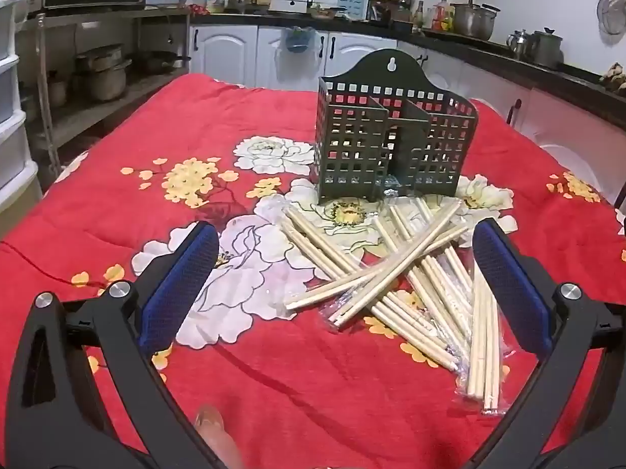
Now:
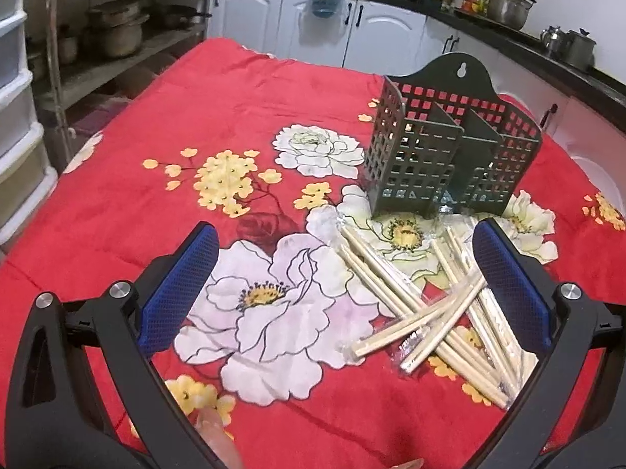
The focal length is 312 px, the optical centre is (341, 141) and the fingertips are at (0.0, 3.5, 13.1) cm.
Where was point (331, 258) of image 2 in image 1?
[274, 233]
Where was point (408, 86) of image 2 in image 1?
[342, 85]
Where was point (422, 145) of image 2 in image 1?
[353, 130]
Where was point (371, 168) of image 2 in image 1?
[317, 161]
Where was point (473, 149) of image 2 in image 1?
[409, 132]
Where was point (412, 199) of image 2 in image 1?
[354, 184]
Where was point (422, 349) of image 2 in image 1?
[352, 305]
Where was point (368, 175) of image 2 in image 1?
[317, 169]
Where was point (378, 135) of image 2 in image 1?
[318, 131]
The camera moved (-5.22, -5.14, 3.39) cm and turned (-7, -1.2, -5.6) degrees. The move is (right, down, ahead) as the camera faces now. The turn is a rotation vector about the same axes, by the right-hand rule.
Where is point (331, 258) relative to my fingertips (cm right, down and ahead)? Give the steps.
In image 1: (274, 233)
Lens distortion: small
With the camera's turn undone = (274, 233) rotated by (7, 1.2, 5.6) degrees = (276, 186)
Parallax in y = 186 - 258 = -72 px
Pixels from centre = 186 - 141 = 45 px
Depth = (focal length * move down - pixels from centre * move ahead) / parallax = (312 * (-5.14) - 45 * 3.39) / (-72) = (-1603.68 - 152.55) / (-72) = -1756.23 / (-72) = 24.4 cm
Right of the camera ≈ -0.8 cm
Down from the camera ≈ 9.6 cm
From the fingertips = (right, down, depth) - fingertips = (-0.8, 9.6, 24.4) - (0.0, 3.5, 13.1) = (-0.8, 6.1, 11.3) cm
Would closing now pinch that exact spot? no
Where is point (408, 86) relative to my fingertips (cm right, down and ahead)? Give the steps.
In image 1: (342, 85)
Lens distortion: small
With the camera's turn undone = (342, 85) rotated by (7, 1.2, 5.6) degrees = (356, 45)
Parallax in x = 356 - 408 = -52 px
Pixels from centre = 356 - 341 = 15 px
Depth = (focal length * move right - pixels from centre * move ahead) / parallax = (312 * (-5.22) - 15 * 3.39) / (-52) = (-1628.64 - 50.85) / (-52) = -1679.49 / (-52) = 32.3 cm
Right of the camera ≈ 7.1 cm
Down from the camera ≈ -5.8 cm
From the fingertips = (right, down, depth) - fingertips = (7.1, -5.8, 32.3) - (0.0, 3.5, 13.1) = (7.1, -9.3, 19.2) cm
Would closing now pinch that exact spot? no
